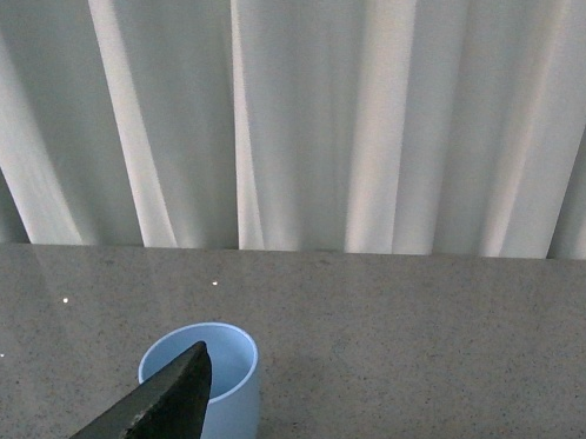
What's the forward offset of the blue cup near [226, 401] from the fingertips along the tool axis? Around 5.4 inches forward.
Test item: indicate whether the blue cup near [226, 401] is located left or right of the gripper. I'm going with left.
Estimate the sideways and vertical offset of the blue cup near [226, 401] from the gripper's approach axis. Go 3.6 inches left and 6.2 inches down.
